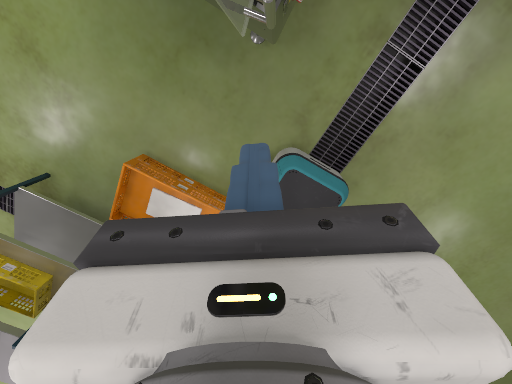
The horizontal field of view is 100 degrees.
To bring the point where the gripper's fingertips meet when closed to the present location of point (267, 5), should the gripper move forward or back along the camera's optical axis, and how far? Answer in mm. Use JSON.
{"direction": "forward", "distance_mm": 33}

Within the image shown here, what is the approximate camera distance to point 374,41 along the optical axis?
1053 millimetres

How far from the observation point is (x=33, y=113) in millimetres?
1362

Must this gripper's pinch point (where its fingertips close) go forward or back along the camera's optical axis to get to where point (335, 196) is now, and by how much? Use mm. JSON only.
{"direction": "forward", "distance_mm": 978}

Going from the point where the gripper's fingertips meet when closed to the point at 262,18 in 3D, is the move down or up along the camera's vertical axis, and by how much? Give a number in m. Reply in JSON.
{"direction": "up", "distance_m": 0.184}

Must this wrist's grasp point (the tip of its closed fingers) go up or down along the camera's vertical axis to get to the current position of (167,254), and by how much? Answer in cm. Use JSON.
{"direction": "down", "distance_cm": 4.6}

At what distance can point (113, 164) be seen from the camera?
4.831 feet

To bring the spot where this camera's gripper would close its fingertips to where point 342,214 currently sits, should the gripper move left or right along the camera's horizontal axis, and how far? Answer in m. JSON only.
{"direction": "right", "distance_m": 0.030}

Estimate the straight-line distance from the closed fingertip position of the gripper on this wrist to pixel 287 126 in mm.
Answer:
1173

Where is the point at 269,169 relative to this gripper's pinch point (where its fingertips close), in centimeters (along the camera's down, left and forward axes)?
(1.4, -0.8, -3.7)

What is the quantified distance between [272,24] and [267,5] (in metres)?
0.072

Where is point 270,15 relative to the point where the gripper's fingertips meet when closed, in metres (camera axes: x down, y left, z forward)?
(-0.154, -0.015, 0.061)

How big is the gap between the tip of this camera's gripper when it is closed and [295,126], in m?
1.177

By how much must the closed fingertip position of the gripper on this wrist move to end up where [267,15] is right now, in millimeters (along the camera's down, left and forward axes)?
(-155, -12, 62)

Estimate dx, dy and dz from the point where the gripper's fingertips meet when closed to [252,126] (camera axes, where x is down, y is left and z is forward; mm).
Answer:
(-360, 21, 1120)

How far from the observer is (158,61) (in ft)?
3.847

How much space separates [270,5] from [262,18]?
0.080m

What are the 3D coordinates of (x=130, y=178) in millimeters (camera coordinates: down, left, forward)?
(-86, 800, 1382)

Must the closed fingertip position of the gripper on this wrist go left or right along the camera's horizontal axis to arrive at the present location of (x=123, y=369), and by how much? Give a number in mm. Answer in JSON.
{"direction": "left", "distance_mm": 28}
